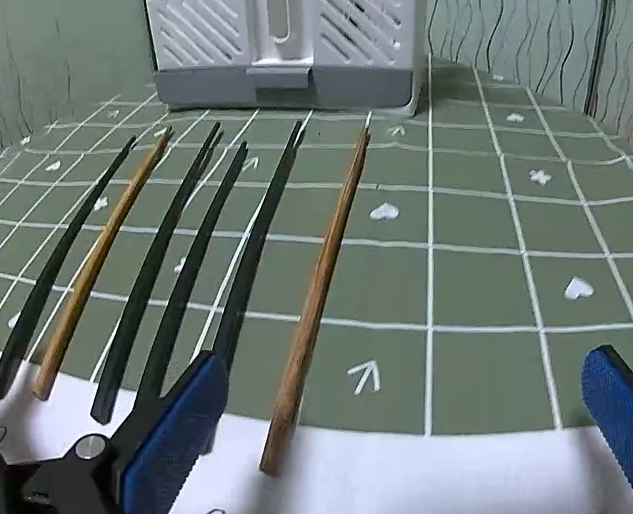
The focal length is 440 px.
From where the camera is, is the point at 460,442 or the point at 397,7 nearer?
the point at 460,442

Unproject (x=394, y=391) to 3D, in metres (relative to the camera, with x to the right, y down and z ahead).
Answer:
(0.028, 0.051, 0.160)

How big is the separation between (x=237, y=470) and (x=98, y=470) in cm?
8.1

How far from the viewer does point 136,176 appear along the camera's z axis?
0.931 feet

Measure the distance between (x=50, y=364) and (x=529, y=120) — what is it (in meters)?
0.38

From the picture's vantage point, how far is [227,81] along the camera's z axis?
0.35 m

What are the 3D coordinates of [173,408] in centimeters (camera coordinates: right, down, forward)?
(-3.2, 3.3, 8.9)

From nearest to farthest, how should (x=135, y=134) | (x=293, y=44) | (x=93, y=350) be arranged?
(x=93, y=350) → (x=293, y=44) → (x=135, y=134)

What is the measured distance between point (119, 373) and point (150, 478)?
0.375ft

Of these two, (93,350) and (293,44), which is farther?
(293,44)

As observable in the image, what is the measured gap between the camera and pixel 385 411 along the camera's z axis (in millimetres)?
154

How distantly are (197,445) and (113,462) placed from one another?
0.085 feet

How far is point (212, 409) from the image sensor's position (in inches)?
4.14

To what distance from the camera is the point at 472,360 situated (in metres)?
0.16

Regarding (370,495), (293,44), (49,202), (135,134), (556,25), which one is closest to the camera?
(370,495)

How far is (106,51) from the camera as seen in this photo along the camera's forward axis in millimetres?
788

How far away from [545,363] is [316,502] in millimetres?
104

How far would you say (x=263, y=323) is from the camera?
0.625 ft

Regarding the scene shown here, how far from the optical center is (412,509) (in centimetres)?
12.3

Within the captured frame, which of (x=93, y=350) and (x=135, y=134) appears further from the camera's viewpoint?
(x=135, y=134)

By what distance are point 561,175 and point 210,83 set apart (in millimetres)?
293

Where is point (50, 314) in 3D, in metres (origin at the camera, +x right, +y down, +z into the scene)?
(-0.148, 0.032, 0.208)

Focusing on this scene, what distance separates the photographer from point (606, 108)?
51.3 centimetres
